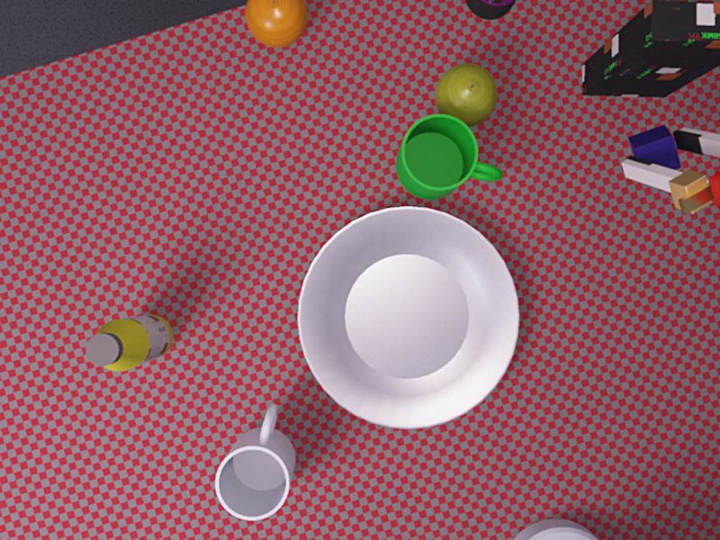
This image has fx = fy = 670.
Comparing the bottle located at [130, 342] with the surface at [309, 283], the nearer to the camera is the bottle located at [130, 342].
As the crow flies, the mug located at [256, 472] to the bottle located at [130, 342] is two hundred twenty-eight millimetres.
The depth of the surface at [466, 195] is seven hundred eighty-five millimetres.
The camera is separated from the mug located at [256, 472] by seven hundred sixty-eight millimetres.
